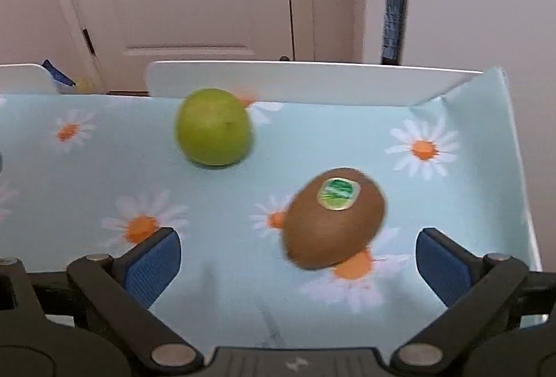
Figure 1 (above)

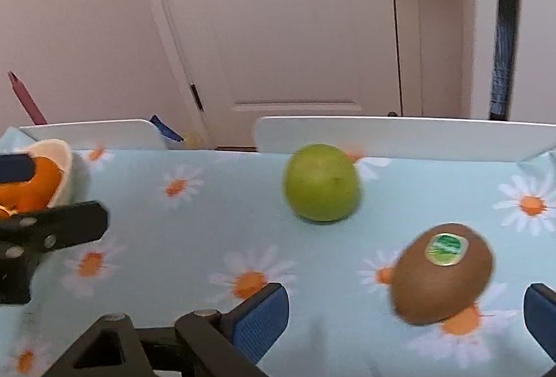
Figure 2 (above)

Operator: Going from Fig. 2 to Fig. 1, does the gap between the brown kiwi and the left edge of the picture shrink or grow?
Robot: Shrink.
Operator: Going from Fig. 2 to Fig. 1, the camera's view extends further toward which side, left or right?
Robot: Right.
